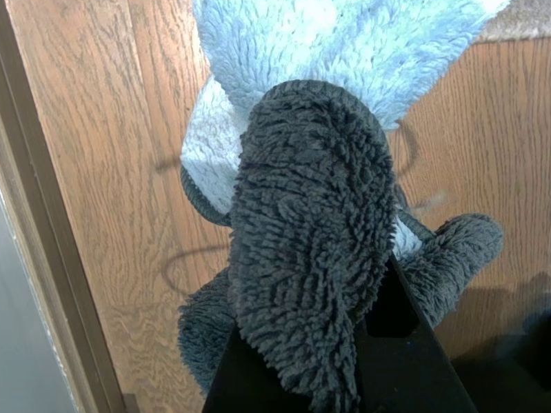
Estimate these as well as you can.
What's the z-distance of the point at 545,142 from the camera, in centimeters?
I'd say 46.7 cm.
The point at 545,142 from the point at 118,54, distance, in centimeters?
Roughly 44.1 cm.
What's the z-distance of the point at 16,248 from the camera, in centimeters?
About 44.4 cm.
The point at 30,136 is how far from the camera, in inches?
The point at 30,136 sits about 17.9 in away.
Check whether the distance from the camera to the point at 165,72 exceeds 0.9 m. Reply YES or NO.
NO.
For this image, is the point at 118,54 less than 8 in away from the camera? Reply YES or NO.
NO.
